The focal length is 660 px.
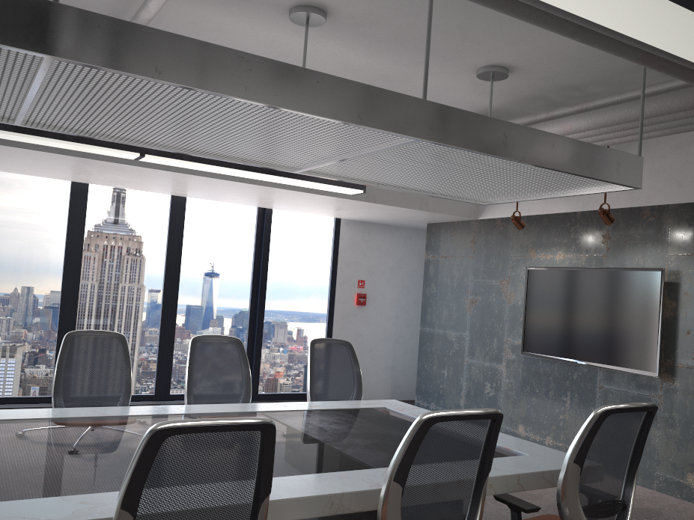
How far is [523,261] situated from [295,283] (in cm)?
309

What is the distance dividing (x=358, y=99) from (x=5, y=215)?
5689 millimetres

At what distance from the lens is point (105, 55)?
2407 mm

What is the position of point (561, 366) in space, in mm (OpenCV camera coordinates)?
(2201, 1101, 6828)

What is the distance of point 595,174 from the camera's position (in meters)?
3.77

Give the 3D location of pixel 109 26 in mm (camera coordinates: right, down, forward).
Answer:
(-862, -849, 2413)

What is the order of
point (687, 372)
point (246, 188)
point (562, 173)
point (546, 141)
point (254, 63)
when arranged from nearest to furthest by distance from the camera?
point (254, 63)
point (546, 141)
point (562, 173)
point (687, 372)
point (246, 188)

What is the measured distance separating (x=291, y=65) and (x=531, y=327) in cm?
503

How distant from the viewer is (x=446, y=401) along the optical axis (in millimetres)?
8308

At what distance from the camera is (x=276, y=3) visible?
4238mm

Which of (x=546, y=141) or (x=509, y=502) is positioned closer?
(x=509, y=502)

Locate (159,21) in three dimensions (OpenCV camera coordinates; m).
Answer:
(-1.32, -1.68, 4.68)

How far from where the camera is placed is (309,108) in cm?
283

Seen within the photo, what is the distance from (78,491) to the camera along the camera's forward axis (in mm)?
2441

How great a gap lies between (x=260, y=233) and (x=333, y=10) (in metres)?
4.74

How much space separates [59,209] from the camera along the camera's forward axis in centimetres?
749

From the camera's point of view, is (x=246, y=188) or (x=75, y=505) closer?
(x=75, y=505)

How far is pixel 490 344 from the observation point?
7733mm

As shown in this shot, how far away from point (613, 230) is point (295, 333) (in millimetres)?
4320

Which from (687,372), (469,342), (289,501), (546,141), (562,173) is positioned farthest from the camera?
(469,342)

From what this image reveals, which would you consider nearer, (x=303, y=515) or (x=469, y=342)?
(x=303, y=515)

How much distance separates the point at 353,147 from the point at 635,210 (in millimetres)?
3819

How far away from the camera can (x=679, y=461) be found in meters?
5.66
